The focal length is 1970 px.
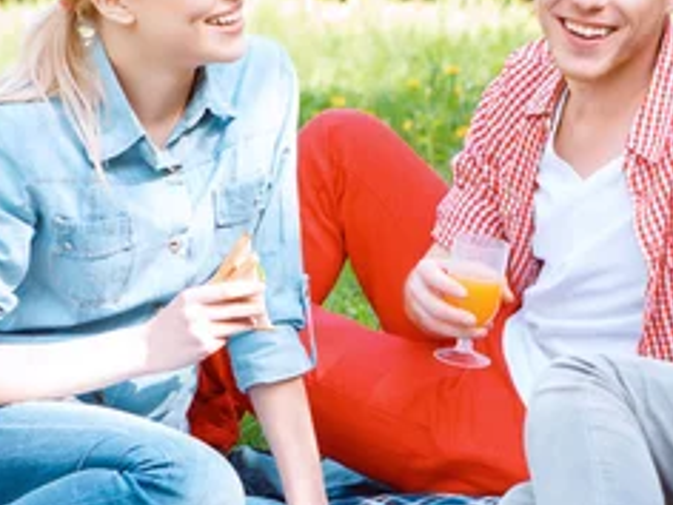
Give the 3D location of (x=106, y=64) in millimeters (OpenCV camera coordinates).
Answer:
(-337, -277, 2947)

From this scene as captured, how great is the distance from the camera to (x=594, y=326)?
3120mm

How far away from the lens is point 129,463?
2.70 m

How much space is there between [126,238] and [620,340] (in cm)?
79

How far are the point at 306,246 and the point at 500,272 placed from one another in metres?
0.71

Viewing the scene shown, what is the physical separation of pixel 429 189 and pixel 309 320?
0.43 meters

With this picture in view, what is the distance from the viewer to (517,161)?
319 cm

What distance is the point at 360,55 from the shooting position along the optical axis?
7274 millimetres

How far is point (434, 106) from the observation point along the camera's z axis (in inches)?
243

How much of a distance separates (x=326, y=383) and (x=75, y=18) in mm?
782

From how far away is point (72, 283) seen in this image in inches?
115

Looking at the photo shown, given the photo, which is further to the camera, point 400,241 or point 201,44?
point 400,241

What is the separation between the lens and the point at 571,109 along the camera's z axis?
10.5ft

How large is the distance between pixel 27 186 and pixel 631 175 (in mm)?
915

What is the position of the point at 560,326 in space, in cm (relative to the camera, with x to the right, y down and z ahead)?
(36, 12, 313)

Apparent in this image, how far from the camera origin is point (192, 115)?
9.84 feet

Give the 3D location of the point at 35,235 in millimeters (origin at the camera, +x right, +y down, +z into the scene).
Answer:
(-433, -24, 2887)

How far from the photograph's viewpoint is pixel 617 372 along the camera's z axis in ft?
7.66

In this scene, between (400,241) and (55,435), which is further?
(400,241)

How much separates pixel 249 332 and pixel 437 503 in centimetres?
48
